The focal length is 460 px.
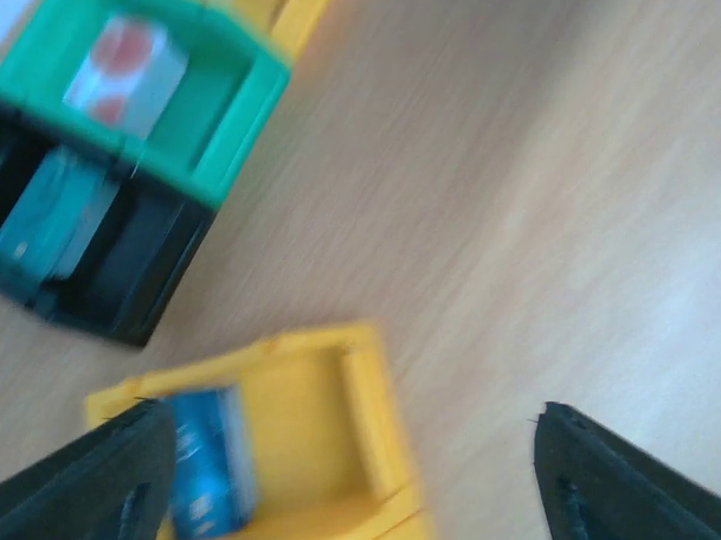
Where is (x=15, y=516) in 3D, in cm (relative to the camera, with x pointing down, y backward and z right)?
(3.1, -5.7, -4.3)

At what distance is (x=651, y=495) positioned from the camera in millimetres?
64

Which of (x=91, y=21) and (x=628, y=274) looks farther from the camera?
(x=91, y=21)

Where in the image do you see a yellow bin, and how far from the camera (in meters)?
(373, 399), 0.292 meters

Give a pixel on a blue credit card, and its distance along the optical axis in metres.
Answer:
(213, 475), 0.305 metres

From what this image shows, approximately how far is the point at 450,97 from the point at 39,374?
0.40 metres

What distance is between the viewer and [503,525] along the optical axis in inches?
12.06

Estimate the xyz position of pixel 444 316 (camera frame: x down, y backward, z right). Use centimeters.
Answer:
(3.4, -33.6, 6.1)

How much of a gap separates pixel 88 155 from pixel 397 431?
0.917 feet

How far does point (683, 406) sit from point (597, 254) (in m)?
0.11

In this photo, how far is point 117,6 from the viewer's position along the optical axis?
34.7 cm

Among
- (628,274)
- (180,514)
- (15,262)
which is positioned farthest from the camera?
(15,262)

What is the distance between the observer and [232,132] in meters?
0.34

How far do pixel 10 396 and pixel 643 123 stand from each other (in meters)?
0.54

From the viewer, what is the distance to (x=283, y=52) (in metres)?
0.35

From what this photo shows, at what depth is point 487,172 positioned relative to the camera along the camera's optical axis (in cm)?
35.3

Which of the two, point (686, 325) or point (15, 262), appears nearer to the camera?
point (686, 325)

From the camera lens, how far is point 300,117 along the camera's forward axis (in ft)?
1.25

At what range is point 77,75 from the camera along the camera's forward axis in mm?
366
